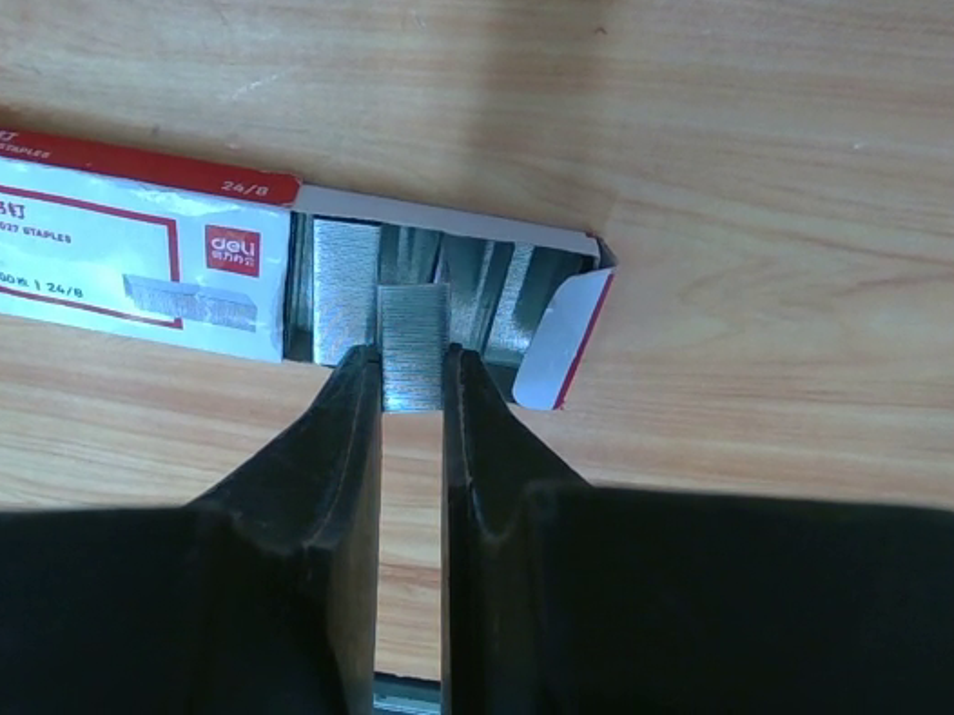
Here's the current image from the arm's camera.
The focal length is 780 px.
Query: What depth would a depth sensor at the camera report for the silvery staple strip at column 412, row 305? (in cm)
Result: 13.7 centimetres
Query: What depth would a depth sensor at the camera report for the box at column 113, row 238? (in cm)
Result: 14.2 centimetres
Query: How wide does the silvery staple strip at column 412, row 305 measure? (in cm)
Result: 1.2 centimetres
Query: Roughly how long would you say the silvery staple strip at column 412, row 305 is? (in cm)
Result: 2.2 centimetres
